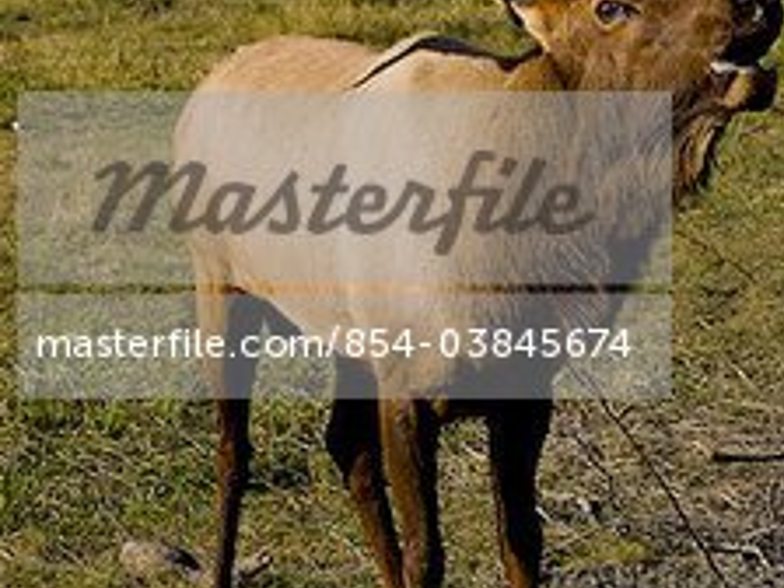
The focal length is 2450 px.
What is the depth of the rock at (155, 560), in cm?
678.5
